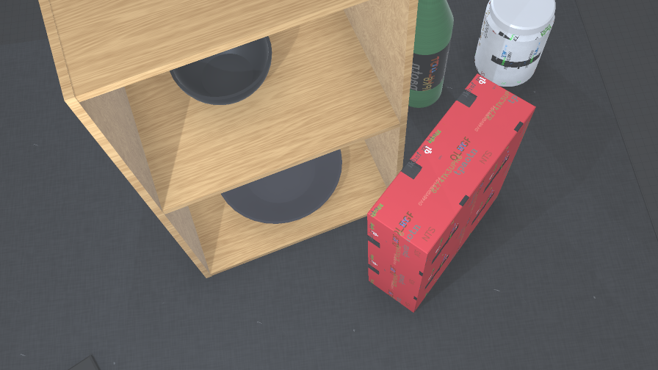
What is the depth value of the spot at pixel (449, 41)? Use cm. 75.5 centimeters.
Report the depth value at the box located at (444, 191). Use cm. 58.3 centimeters.
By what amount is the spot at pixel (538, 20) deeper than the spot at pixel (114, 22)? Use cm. 31.0 centimeters.
